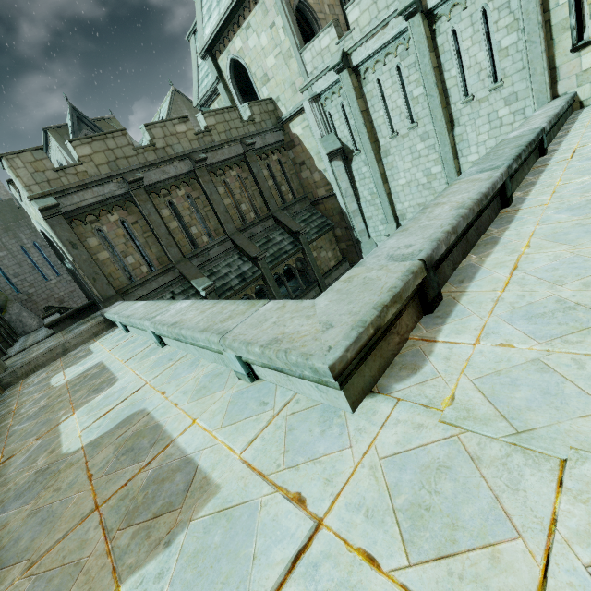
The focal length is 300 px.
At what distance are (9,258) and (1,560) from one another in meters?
32.4

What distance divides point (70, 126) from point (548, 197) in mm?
33487

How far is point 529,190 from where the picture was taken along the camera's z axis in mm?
4961

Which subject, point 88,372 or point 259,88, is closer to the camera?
point 88,372

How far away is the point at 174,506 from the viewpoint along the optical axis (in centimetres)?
221

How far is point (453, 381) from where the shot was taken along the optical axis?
7.06 ft

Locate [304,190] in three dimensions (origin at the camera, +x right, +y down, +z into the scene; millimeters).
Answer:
(569, -6794, 19156)

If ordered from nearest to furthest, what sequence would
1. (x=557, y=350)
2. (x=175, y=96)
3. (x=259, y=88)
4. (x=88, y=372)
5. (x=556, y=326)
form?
(x=557, y=350) < (x=556, y=326) < (x=88, y=372) < (x=259, y=88) < (x=175, y=96)

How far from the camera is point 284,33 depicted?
14672 millimetres

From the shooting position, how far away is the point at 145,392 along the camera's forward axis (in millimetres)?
4203

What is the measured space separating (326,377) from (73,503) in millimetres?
2673

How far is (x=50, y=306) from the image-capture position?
2230 centimetres

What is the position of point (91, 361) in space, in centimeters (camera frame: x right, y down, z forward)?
(-489, 159, 710)

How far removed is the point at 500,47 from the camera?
33.6ft

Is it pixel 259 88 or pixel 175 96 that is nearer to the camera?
pixel 259 88

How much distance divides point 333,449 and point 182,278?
13.1 metres

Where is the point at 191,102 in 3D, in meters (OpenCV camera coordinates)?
(-16.94, -31.40, 48.19)

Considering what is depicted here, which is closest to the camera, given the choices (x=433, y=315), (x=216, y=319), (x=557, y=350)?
(x=557, y=350)

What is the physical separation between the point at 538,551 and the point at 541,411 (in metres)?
0.73

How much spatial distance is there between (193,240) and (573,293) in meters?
14.1

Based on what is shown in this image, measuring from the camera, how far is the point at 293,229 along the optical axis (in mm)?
16500

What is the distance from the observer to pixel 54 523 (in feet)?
8.39

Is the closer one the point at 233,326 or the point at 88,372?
the point at 233,326
